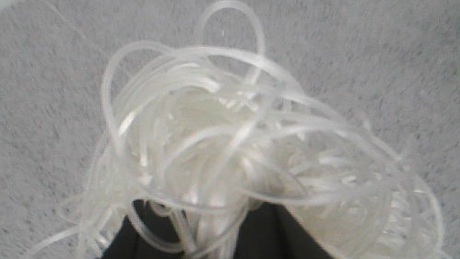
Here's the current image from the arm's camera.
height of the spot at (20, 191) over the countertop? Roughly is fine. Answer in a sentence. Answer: Its height is 0 centimetres.
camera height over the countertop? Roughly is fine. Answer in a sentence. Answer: It's 26 centimetres up.
